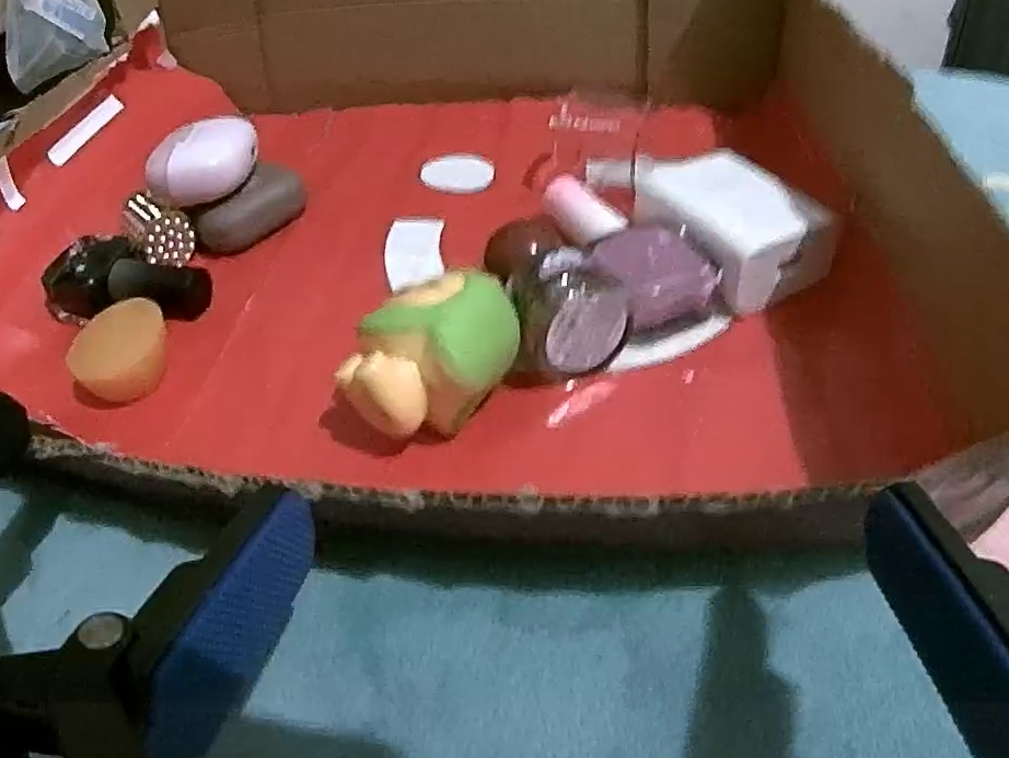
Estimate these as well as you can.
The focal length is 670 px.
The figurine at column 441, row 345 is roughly 34 millimetres across.
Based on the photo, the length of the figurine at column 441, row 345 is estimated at 48 millimetres.
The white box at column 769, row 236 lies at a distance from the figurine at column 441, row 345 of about 105 millimetres.
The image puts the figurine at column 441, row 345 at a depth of 152 millimetres.
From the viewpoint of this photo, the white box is 199 millimetres away.
